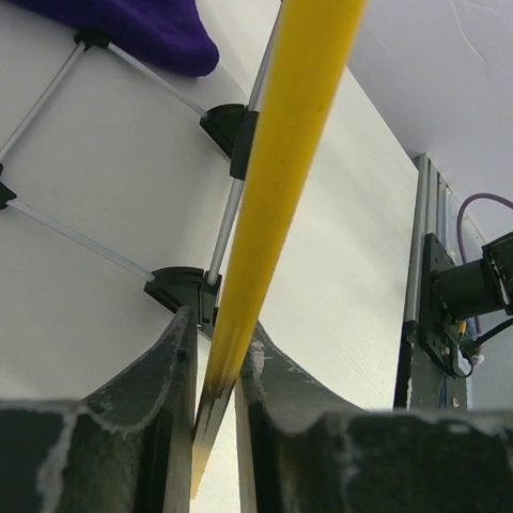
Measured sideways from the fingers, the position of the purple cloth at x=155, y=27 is 1.8 inches to the left.
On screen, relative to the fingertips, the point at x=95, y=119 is higher.
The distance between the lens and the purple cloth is 13.3 inches.
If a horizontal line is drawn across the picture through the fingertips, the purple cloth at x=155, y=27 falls above it.
